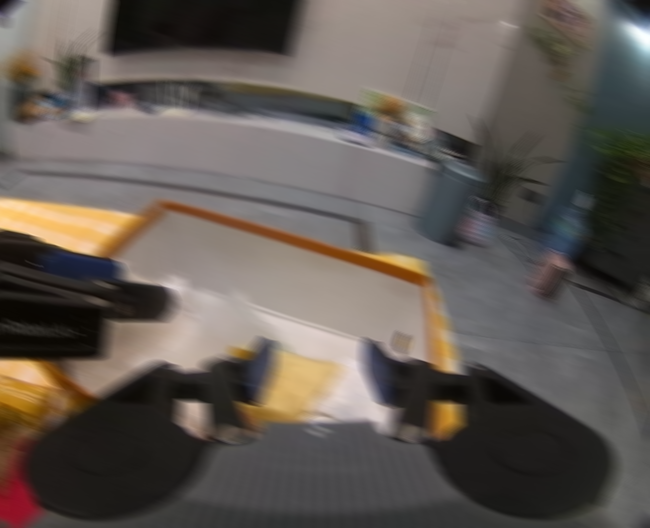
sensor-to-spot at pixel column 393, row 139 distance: 5 feet.
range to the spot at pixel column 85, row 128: 4 feet.
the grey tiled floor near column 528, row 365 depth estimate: 3 feet.
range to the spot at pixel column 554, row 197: 6 feet.
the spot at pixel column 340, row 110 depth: 5 feet.
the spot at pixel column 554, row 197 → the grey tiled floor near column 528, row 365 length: 5 feet.
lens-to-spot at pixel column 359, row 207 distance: 5 feet.
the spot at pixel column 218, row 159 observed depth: 5 feet.
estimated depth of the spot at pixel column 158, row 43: 4 feet.
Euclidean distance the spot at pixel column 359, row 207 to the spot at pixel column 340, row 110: 2 feet.
